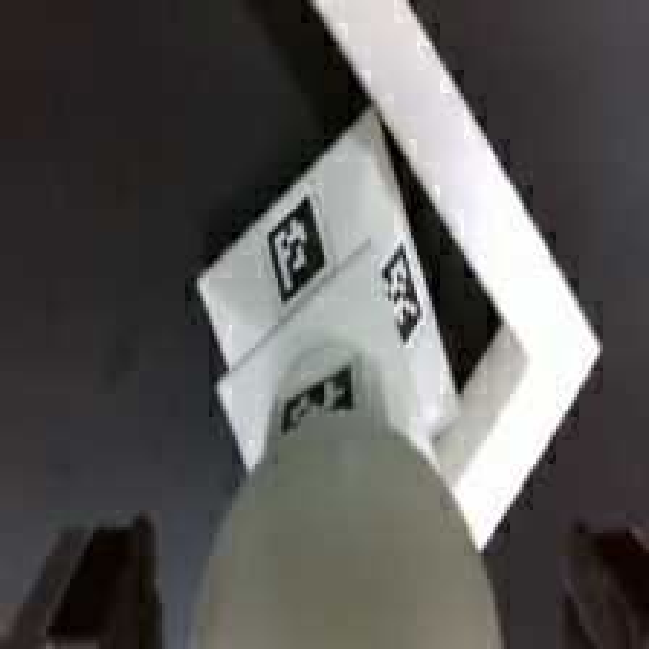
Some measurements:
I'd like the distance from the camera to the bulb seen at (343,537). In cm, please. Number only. 7.7
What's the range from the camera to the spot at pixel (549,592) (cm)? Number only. 23.1
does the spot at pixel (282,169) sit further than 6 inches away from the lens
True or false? True.
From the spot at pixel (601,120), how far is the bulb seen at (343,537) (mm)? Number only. 177
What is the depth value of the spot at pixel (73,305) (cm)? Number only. 20.5
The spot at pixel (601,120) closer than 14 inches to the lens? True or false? True.
